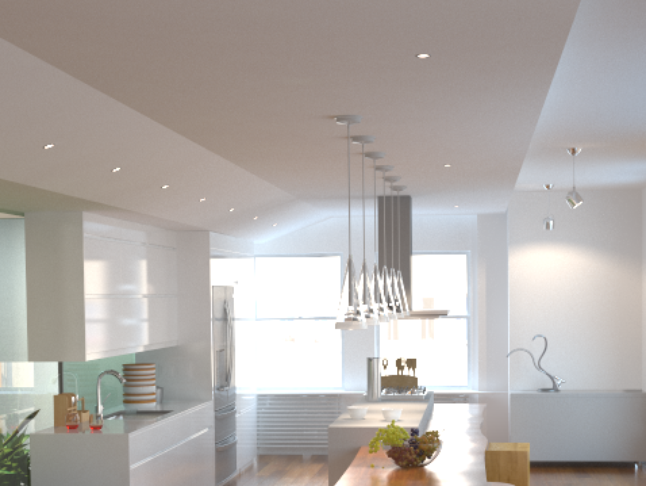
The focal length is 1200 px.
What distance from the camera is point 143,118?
18.4 feet

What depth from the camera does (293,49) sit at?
413cm

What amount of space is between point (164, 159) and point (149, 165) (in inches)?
3.9

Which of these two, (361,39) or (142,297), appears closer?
(361,39)

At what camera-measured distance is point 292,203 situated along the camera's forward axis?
10.5 m

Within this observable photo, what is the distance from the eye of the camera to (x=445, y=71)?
4546 mm

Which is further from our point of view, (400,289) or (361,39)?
(400,289)

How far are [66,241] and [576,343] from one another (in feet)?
19.4

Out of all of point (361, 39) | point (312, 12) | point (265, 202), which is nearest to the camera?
point (312, 12)

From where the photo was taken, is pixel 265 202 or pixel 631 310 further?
pixel 631 310

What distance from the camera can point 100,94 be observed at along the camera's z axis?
495 centimetres

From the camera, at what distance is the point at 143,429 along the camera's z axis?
8.15 meters

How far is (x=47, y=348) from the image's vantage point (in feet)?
25.9

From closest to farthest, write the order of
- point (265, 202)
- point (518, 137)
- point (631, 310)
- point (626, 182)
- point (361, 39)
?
1. point (361, 39)
2. point (518, 137)
3. point (265, 202)
4. point (626, 182)
5. point (631, 310)

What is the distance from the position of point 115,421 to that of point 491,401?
16.6ft

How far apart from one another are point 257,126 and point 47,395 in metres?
3.24

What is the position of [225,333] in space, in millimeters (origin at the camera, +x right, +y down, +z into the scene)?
(-879, 814, 10738)

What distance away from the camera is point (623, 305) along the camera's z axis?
1186 centimetres

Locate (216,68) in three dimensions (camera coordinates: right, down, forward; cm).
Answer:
(-39, -63, 445)

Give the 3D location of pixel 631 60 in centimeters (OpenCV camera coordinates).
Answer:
(135, -79, 532)

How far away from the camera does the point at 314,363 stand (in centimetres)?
1288

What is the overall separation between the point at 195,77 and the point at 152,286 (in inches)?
199

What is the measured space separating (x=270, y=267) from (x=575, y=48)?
821cm
